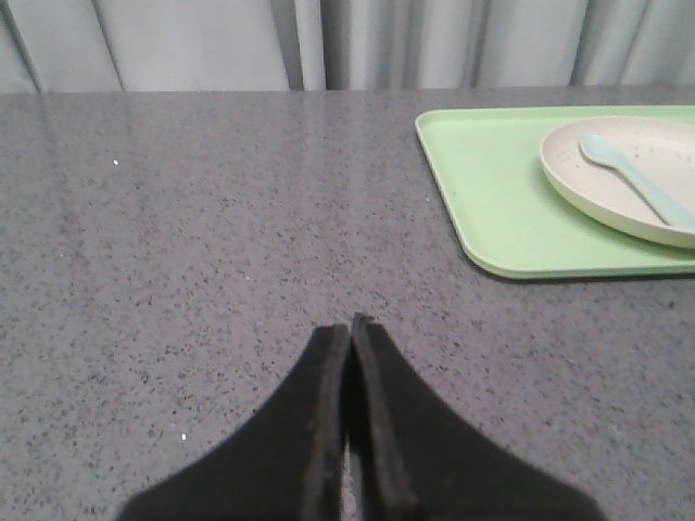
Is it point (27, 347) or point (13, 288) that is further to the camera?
point (13, 288)

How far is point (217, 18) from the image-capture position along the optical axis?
59.1 cm

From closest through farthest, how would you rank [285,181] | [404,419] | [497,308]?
1. [404,419]
2. [497,308]
3. [285,181]

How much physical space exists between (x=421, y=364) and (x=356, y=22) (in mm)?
439

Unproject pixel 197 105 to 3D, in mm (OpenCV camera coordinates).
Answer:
(-171, -147, 603)

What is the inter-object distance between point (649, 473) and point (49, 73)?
0.675 m

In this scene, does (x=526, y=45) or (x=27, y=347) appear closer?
(x=27, y=347)

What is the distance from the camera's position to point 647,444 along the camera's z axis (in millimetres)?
264

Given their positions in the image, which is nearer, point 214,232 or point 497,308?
point 497,308

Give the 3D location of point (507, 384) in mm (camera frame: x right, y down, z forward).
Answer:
(87, 81, 293)

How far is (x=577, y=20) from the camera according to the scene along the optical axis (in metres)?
0.627

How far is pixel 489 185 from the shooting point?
0.464 meters

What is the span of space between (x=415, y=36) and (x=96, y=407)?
0.531 m

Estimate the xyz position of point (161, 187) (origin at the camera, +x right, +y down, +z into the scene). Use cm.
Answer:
(-16.1, -4.2, 46.1)

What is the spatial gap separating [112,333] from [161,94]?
388 mm

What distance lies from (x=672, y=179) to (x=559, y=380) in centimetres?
26.8

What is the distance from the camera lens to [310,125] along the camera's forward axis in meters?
0.567

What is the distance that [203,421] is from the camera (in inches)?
10.75

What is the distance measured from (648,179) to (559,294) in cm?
17.4

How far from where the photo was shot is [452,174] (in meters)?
0.479

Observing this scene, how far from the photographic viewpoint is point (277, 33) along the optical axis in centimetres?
61.2

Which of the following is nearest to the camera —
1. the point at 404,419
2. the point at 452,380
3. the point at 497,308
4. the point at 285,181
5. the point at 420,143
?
the point at 404,419

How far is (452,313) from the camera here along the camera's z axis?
33.7cm
